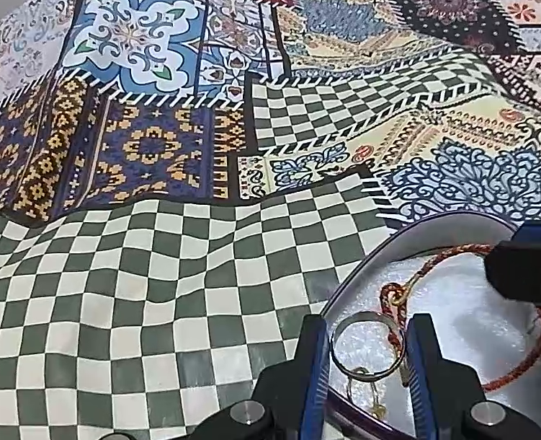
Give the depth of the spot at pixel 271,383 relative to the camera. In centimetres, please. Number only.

9.3

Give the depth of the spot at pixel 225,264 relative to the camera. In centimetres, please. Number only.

20.7

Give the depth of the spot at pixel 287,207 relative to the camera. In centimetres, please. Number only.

24.0

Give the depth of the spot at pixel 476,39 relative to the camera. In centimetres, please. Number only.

47.8

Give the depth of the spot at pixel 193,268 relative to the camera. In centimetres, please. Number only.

21.3

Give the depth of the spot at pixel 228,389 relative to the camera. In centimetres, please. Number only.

16.5

